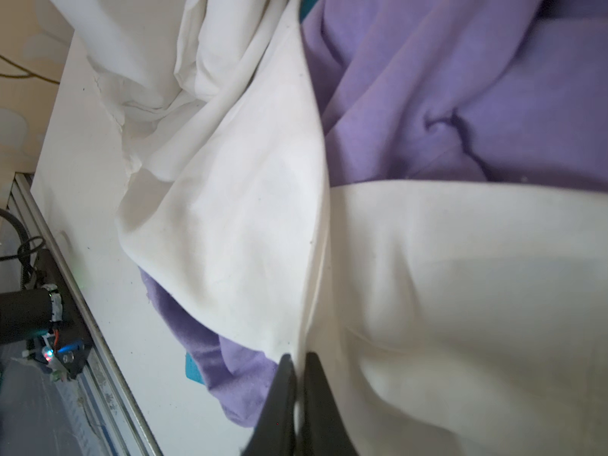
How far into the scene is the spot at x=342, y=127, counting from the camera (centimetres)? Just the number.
10.1
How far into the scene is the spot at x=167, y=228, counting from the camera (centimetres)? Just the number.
14.8
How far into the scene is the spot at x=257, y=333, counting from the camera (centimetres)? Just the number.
11.4
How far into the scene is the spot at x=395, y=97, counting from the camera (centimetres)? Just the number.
9.1
